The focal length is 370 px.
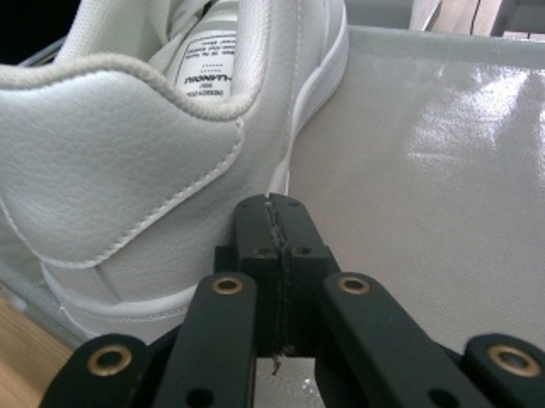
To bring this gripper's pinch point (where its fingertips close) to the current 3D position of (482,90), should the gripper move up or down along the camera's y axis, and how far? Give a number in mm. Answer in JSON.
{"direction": "up", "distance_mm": 69}

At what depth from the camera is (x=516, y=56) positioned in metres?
0.228

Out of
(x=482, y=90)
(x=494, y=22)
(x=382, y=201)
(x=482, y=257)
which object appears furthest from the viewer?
(x=494, y=22)

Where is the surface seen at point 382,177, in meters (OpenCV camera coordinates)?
(0.052, -0.013, 0.183)

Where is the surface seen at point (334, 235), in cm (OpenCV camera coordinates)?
(2.7, 1.4, 16.8)

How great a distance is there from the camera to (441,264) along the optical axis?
0.154 m

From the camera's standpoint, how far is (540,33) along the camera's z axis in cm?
134.7

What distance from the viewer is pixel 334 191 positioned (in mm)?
182

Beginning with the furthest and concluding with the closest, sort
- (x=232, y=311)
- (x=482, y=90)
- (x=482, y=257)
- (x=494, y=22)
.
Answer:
(x=494, y=22) > (x=482, y=90) > (x=482, y=257) > (x=232, y=311)

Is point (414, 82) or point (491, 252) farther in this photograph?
point (414, 82)

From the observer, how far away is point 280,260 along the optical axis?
0.082 m

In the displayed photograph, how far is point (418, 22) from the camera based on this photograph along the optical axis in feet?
5.262

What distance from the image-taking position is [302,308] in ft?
0.267

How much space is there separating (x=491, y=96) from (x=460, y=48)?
47 millimetres

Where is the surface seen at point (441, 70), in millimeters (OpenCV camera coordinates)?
(100, -80, 230)

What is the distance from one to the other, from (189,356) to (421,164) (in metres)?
0.161

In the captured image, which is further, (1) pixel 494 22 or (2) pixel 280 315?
(1) pixel 494 22

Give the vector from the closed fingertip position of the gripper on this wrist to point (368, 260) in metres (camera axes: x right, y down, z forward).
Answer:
(0.041, 0.017, 0.043)

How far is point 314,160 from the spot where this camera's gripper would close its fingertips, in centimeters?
9.2

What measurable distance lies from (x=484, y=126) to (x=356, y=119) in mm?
62

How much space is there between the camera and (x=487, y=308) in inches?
5.53

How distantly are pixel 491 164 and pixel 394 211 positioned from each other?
53 mm

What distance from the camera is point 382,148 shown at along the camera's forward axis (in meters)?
0.195

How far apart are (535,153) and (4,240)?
0.839ft

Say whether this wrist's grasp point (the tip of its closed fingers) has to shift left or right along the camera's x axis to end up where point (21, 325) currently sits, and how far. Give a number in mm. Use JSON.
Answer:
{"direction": "left", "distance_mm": 245}
